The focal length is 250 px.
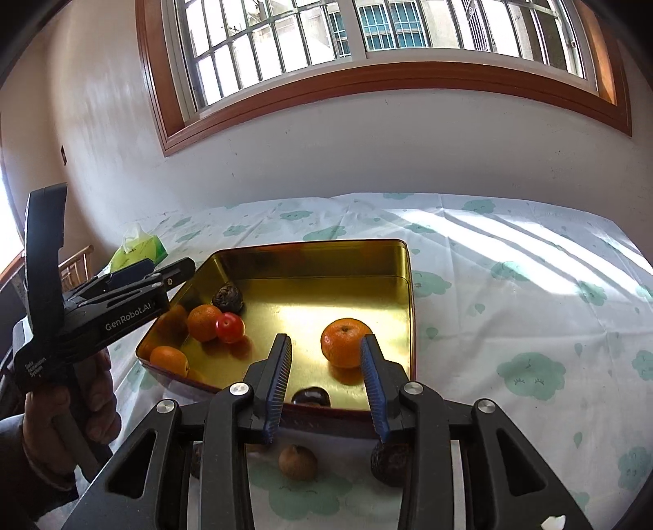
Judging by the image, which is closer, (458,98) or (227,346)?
(227,346)

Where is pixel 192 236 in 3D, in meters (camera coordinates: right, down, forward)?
(-0.308, -0.096, 0.520)

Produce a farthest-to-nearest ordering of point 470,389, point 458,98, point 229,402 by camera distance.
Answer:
point 458,98 > point 470,389 > point 229,402

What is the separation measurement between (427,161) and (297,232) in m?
0.354

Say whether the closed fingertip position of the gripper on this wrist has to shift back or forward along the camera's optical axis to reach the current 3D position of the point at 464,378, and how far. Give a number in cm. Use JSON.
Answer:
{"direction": "forward", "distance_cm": 3.1}

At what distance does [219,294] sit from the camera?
265mm

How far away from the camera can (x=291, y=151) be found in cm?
60.8

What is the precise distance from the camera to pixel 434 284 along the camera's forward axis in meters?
0.250

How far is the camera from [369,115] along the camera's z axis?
484mm

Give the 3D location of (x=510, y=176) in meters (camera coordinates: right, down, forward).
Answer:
(0.430, -0.235, 0.431)

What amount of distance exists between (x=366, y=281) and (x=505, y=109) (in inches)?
20.05

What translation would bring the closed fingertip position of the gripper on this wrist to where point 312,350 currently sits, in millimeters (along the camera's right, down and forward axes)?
(-12, 28, 86)

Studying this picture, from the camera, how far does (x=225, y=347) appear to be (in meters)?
0.235

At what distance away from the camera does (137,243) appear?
0.400 meters

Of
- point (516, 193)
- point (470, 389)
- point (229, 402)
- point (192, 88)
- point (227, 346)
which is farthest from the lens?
point (192, 88)

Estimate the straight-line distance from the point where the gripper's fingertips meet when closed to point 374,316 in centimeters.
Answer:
11.3

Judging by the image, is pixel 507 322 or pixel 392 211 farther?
pixel 392 211

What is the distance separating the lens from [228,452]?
0.161ft

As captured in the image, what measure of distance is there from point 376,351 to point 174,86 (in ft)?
3.693

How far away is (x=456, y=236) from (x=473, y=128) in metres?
0.319

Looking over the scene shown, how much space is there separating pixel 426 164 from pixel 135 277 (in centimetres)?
58.4

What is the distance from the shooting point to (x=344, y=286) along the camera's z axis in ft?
0.902

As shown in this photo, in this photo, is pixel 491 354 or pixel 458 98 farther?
pixel 458 98

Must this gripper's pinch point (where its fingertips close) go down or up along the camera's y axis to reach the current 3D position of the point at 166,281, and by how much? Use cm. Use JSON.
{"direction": "up", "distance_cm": 3.3}

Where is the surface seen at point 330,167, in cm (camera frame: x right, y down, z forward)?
(1.4, -28.1, 60.2)

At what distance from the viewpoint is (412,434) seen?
6.1 cm

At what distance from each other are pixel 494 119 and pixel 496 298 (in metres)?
0.443
